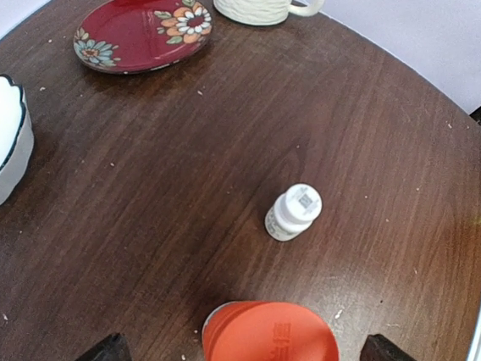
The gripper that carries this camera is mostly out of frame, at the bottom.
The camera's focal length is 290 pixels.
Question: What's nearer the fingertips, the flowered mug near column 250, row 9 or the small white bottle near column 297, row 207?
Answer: The small white bottle

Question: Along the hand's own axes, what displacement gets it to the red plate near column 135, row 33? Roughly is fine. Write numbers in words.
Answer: Five inches to the left, then six inches up, then ten inches forward

